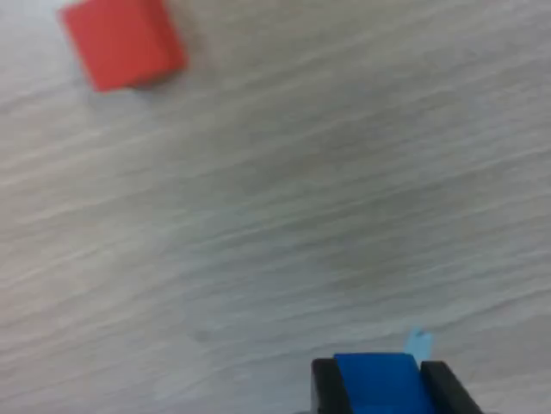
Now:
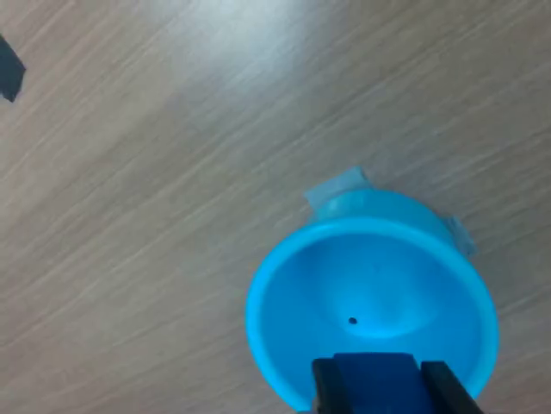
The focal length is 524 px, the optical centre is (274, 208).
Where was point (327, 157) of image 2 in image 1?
out of view
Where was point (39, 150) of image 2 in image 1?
out of view
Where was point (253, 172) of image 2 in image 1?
out of view
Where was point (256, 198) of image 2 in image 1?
out of view
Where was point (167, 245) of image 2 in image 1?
out of view
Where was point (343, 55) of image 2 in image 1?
out of view
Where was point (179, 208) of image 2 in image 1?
out of view
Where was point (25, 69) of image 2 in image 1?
out of view
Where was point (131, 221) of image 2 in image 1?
out of view
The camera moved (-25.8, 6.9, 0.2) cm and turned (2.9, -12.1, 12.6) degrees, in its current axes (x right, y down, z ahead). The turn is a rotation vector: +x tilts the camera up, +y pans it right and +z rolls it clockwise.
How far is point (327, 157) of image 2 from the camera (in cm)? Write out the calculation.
Same point in image 1: out of view, so can't triangulate
Estimated depth ≈ 27.0 cm
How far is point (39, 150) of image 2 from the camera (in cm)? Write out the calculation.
Same point in image 1: out of view, so can't triangulate
Estimated depth ≈ 30.9 cm
